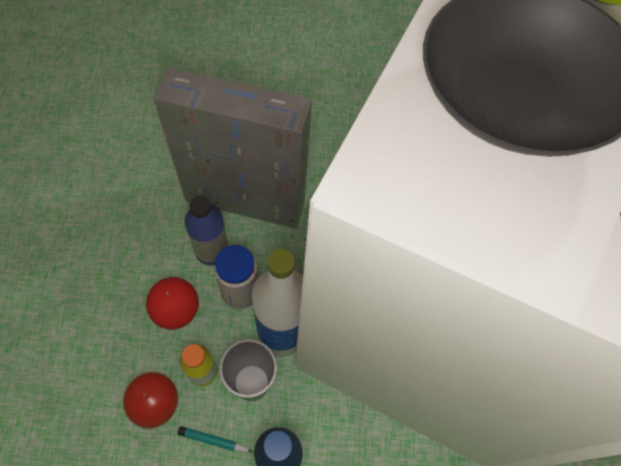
* **farthest of the jar at x=236, y=275 and the bottle at x=278, y=454:** The jar
* **d_depth(the point at x=268, y=207, the point at x=187, y=360):** 16.1 cm
* **more distant: the bowl at x=535, y=69 or the point at x=467, y=448:** The point at x=467, y=448
